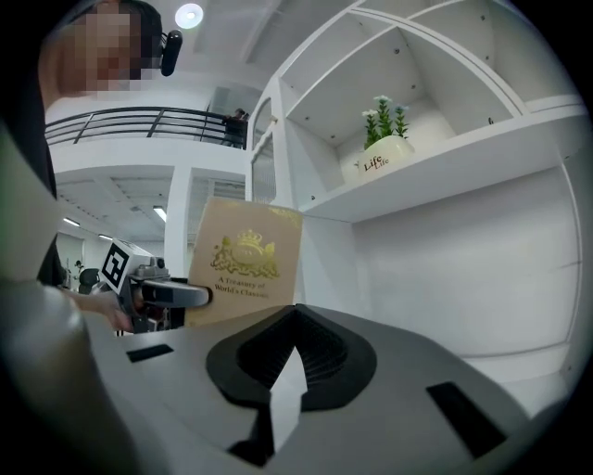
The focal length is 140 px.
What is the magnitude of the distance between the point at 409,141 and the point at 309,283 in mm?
478

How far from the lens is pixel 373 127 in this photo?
0.233 metres

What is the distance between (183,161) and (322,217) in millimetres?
1981

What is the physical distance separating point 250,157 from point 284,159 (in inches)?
11.54

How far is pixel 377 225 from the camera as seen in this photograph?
427 millimetres

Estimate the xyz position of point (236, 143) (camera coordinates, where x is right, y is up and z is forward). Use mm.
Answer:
(-1044, 1632, 2070)

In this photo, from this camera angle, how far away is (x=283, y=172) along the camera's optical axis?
0.325 meters

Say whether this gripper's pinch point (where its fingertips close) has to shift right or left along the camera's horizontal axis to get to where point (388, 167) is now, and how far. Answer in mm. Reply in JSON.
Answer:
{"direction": "right", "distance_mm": 131}

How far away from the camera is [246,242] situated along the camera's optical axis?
0.194 m

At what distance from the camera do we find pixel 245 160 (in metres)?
1.853

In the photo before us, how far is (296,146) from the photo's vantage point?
1.150ft

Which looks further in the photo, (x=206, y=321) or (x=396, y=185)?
(x=396, y=185)

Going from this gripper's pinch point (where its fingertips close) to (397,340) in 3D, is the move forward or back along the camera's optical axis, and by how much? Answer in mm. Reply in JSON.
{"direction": "back", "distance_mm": 55}

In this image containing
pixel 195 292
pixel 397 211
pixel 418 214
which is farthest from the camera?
pixel 397 211

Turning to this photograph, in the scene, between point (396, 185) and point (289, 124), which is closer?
point (396, 185)

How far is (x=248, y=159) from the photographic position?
539 mm

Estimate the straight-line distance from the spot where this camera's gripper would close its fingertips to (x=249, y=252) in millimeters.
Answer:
109

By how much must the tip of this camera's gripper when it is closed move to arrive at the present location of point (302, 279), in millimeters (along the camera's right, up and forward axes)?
(19, -36, 177)

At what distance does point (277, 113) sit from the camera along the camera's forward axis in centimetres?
36.3

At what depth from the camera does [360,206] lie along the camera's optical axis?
0.286m

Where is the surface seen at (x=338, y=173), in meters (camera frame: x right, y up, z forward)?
(0.148, 0.222, 0.458)

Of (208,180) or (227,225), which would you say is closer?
(227,225)

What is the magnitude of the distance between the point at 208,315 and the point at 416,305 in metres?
0.505

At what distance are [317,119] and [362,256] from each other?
1.591 ft

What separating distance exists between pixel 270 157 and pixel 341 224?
1.000ft

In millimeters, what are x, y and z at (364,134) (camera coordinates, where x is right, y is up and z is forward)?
(237, 359, 397)

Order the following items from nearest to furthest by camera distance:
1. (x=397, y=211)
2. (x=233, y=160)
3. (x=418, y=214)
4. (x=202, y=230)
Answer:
1. (x=202, y=230)
2. (x=418, y=214)
3. (x=397, y=211)
4. (x=233, y=160)
